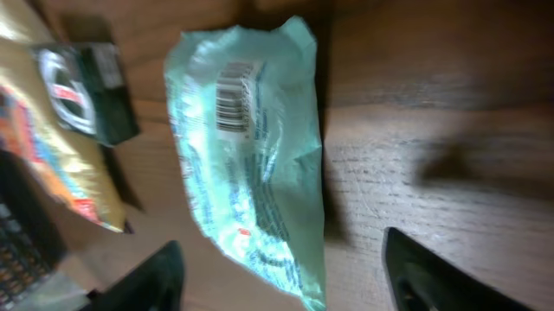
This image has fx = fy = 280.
Query: For the gripper to line up with the pale green plastic pack, what vertical move in the gripper frame is needed?
1: down 1.9 inches
2: up 1.9 inches
Result: 2
Query: Tell me if the small dark green packet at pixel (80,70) is further right than the fingers.
1: No
2: Yes
Result: 1
Query: How far is the small dark green packet in front of your fingers, counting only the direction they point?
1: 14.2 inches
2: 3.7 inches
3: 27.8 inches
4: 7.2 inches
Result: 2
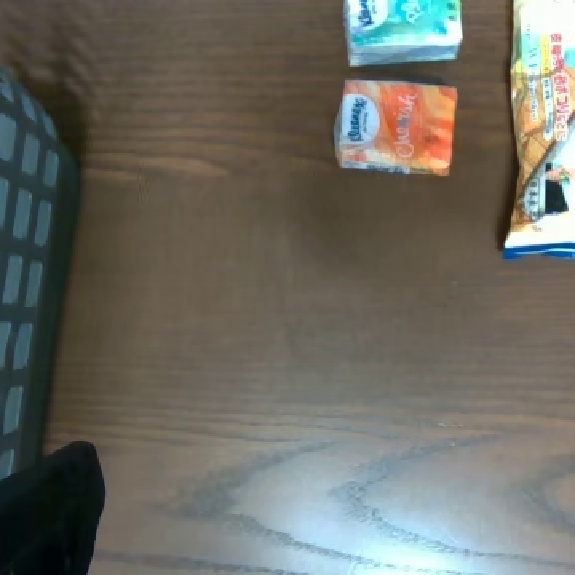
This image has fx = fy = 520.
Query: For the gripper to line up with the orange Kleenex pack at pixel (396,114), what vertical move in the gripper frame is needed?
1: down 1.1 inches
2: up 1.1 inches
Result: 2
Query: Tell me if the orange Kleenex pack at pixel (396,114) is further right than the fingers.
1: No
2: Yes
Result: 2
Query: How far is the orange Kleenex pack at pixel (396,114) in front of your fingers, counting only the direction they point?
1: 10.6 inches
2: 20.1 inches
Result: 1
